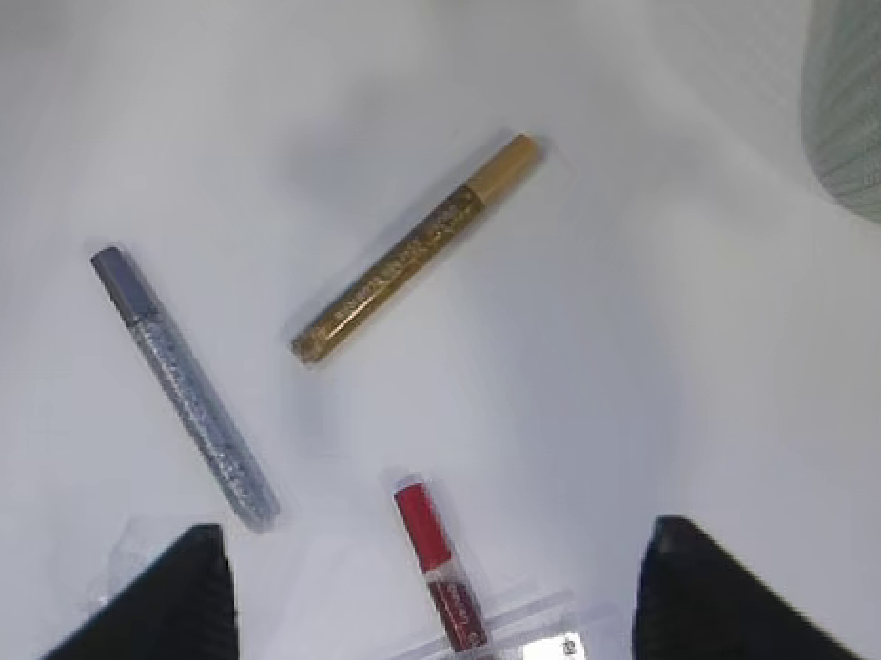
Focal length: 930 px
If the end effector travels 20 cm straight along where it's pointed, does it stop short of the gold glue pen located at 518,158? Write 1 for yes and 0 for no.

1

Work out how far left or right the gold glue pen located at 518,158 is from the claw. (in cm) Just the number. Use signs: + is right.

4.1

